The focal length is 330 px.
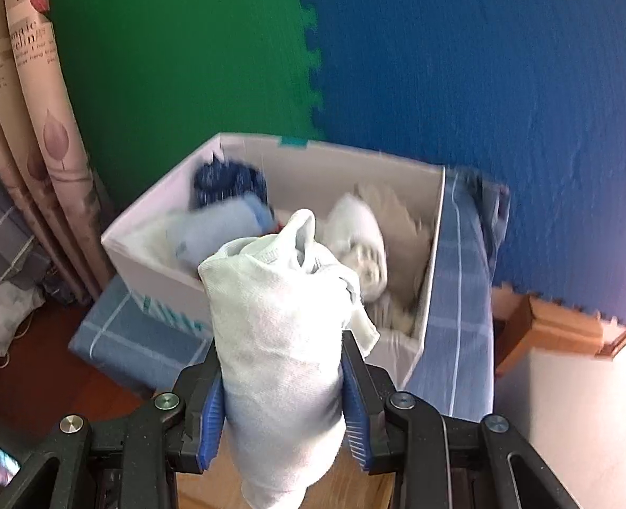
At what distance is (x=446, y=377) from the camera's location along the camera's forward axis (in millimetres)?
282

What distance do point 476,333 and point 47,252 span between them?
1.047 metres

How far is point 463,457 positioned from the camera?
0.067 meters

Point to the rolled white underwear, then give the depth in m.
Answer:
(279, 352), 0.086 m

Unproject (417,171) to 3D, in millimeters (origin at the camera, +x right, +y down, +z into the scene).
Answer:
(118, -92, 344)

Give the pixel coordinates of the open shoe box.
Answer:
[157,256]

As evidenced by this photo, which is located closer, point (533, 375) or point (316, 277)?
point (316, 277)

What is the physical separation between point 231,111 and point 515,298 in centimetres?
76.3

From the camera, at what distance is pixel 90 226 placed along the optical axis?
54.5cm

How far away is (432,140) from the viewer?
0.502 m

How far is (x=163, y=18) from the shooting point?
449 millimetres

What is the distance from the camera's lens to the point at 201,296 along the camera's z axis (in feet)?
0.777

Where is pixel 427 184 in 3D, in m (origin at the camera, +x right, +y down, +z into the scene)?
(0.132, -0.078, 0.349)

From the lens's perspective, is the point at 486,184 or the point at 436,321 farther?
the point at 486,184

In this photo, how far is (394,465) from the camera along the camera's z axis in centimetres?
6.6

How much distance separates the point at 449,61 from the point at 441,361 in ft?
1.337

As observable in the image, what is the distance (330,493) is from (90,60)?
3.277ft

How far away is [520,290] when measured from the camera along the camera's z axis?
25.86 inches

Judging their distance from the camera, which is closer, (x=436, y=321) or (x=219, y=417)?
(x=219, y=417)
